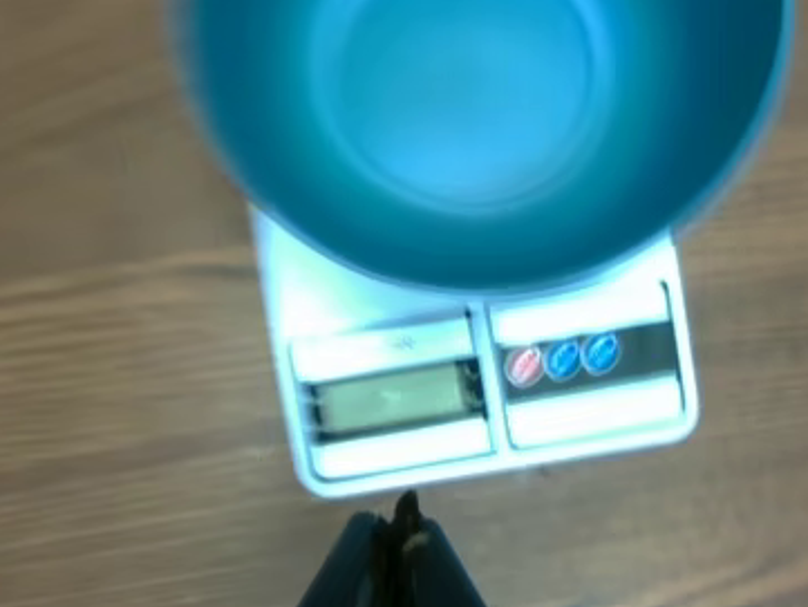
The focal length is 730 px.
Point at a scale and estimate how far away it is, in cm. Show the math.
Position in the image: (448, 388)
Endpoints: (276, 358), (684, 300)
Apparent span = sqrt((684 - 276)^2 + (358 - 300)^2) = 412 px
Actual span: about 15.4 cm
Depth = focal length * actual span / apparent span = 730 * 15.4 / 412 = 27.3 cm
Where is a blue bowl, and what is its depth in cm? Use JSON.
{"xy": [486, 57], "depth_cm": 26.4}
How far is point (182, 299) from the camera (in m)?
0.29
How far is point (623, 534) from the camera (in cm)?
28.5
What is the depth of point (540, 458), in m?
0.27
